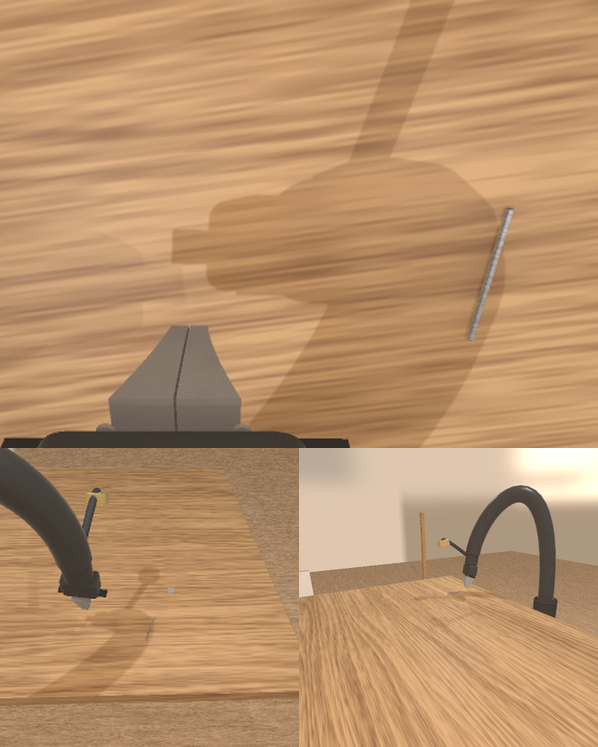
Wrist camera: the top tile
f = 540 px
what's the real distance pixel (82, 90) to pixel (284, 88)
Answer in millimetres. ~84mm
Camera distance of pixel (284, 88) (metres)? ~0.222m
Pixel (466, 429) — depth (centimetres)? ~27.4cm
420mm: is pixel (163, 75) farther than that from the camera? no
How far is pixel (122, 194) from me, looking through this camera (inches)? ~8.9in
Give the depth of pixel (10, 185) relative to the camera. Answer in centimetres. ~22.1cm
